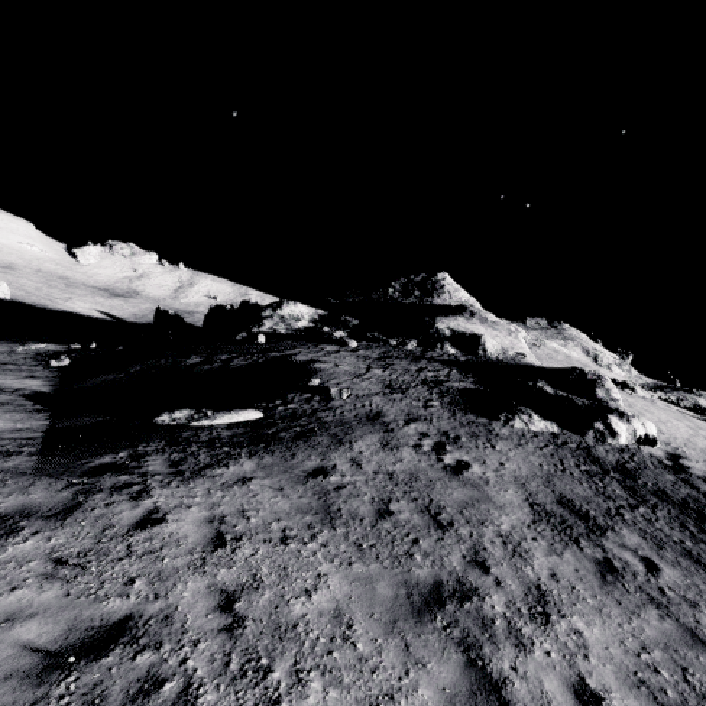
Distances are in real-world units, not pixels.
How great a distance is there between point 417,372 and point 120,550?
19.2 metres

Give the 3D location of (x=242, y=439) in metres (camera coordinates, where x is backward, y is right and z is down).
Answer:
(-11.41, -2.79, 2.19)

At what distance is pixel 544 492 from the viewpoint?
11750 mm

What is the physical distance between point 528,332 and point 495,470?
45.7 metres

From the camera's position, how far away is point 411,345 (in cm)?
3086

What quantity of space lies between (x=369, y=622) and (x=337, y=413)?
31.6ft

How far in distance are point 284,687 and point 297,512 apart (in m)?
3.75

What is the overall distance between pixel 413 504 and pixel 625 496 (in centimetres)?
703

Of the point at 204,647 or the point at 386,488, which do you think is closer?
the point at 204,647

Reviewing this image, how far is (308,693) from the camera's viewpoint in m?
4.27

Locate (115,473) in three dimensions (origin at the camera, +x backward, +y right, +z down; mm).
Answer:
(-7763, -4139, 2120)

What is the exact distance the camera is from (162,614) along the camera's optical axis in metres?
4.79

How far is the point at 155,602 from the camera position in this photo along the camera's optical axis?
494 cm

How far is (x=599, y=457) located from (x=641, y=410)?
43.3ft

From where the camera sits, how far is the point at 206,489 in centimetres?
800

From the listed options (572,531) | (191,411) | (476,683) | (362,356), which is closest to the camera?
(476,683)

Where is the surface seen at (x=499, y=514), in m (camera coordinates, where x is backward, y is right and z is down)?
(-9.72, 3.03, 3.39)

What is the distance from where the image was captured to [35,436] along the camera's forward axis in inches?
374

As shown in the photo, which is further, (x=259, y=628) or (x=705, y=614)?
(x=705, y=614)

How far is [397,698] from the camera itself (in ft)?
14.7

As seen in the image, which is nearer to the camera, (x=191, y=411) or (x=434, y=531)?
(x=434, y=531)

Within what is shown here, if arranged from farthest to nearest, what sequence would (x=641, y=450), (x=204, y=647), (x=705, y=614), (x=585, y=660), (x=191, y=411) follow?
(x=641, y=450)
(x=191, y=411)
(x=705, y=614)
(x=585, y=660)
(x=204, y=647)

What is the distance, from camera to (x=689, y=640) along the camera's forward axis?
6.82 m
